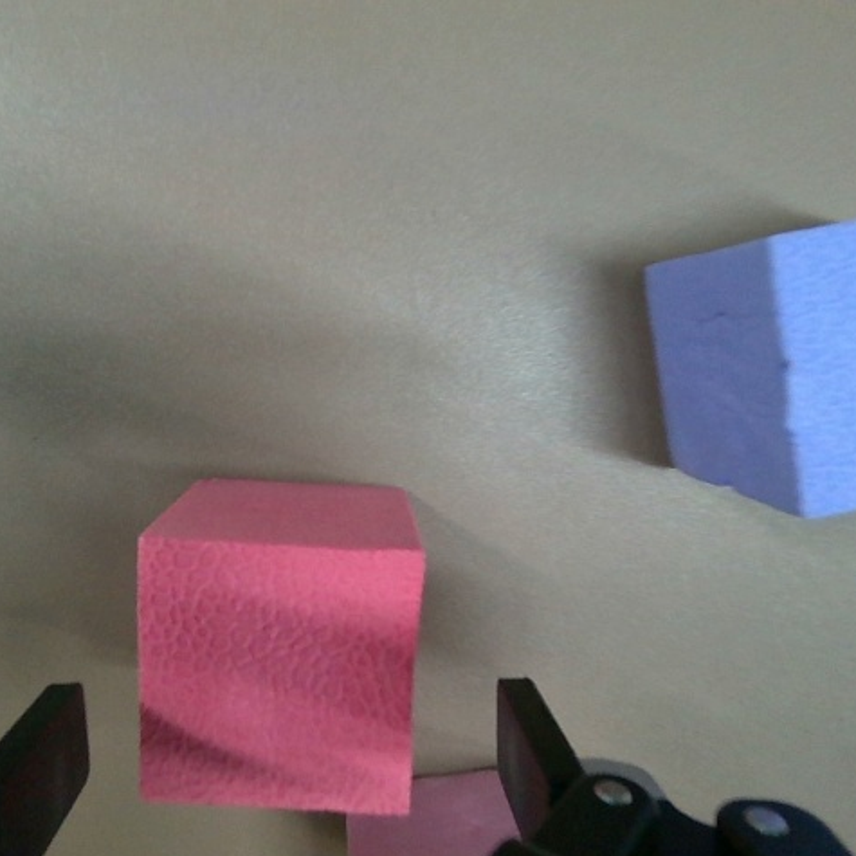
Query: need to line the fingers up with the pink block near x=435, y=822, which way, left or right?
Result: Right
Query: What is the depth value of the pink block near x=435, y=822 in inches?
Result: 7.5 inches
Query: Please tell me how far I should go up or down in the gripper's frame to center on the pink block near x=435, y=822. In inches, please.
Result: Down by 2.0 inches
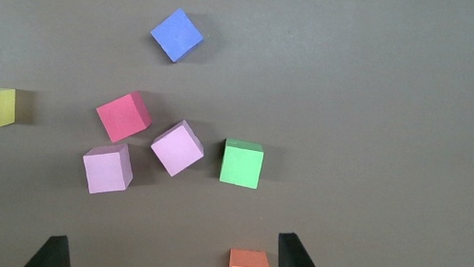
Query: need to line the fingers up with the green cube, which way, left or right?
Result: Right
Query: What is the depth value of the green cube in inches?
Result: 22.0 inches
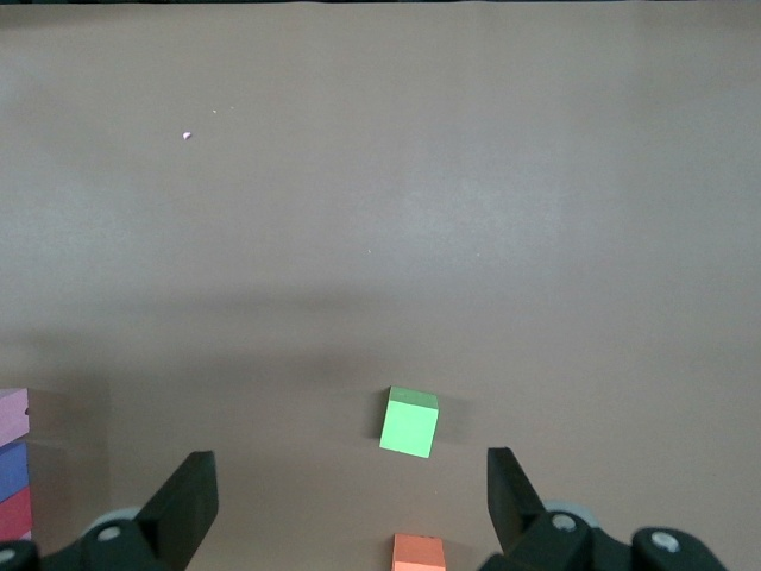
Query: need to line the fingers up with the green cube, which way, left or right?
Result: Right
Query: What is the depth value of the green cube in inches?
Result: 21.4 inches
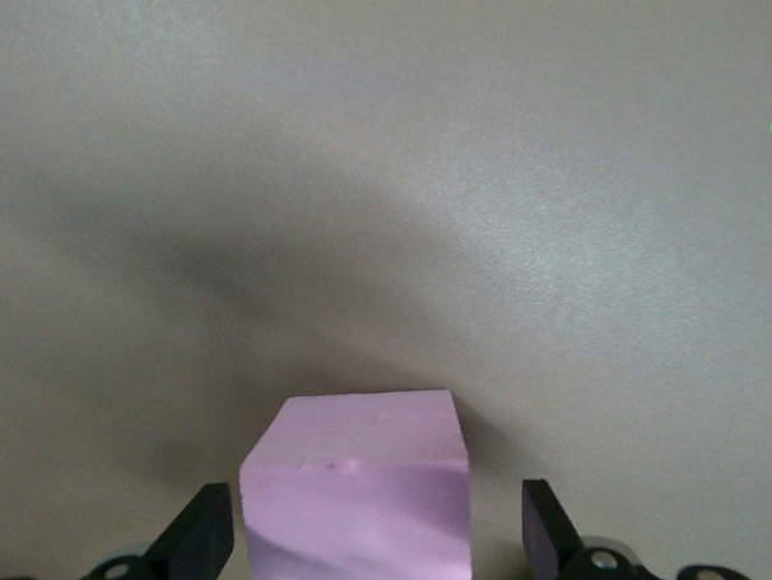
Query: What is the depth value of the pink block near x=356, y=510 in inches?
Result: 5.0 inches
